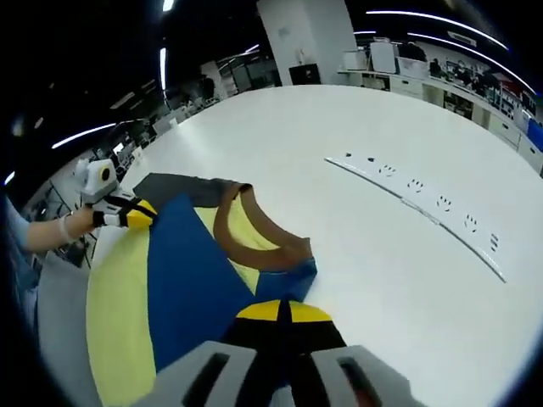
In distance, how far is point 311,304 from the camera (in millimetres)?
122

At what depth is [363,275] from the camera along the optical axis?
125mm

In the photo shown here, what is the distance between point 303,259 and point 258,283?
4.1 cm

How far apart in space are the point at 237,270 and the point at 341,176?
0.516 ft

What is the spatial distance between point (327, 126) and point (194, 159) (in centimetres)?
31.3

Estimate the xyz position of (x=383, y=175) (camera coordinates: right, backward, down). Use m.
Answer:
(0.125, -0.190, -0.051)

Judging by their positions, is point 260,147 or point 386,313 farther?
point 260,147

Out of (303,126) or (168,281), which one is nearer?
(168,281)

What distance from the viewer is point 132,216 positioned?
20.0 centimetres

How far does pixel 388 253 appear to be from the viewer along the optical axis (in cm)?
12.9

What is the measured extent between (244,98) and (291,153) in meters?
0.954

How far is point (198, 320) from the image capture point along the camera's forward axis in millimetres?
115

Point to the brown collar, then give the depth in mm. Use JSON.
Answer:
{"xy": [254, 237], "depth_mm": 170}

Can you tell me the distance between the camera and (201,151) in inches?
16.19

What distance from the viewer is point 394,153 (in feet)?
0.702

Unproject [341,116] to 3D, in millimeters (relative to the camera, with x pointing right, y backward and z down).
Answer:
(137, -342, -226)

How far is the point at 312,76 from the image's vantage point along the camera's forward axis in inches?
68.26

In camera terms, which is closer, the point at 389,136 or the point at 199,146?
the point at 389,136
